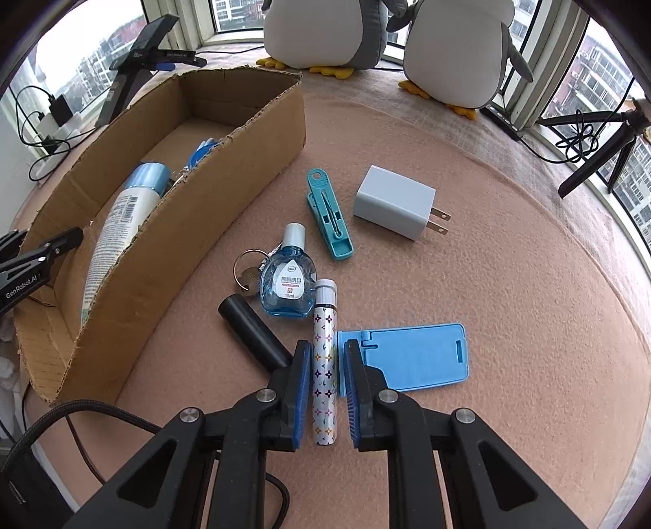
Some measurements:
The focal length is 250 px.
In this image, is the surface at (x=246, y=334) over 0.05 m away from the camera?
yep
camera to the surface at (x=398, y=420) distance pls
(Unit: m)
The surface at (x=398, y=420) sits 0.063 m from the camera.
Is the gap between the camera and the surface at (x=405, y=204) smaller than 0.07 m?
nope
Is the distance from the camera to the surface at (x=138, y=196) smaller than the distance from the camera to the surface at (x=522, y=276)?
yep
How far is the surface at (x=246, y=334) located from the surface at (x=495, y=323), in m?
The surface at (x=246, y=334) and the surface at (x=495, y=323) are 0.157 m apart.
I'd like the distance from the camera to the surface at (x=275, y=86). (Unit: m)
From the lens, the surface at (x=275, y=86) is about 0.141 m away.
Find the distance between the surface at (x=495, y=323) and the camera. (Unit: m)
Along the camera's viewing axis, the surface at (x=495, y=323) is 0.142 m out.
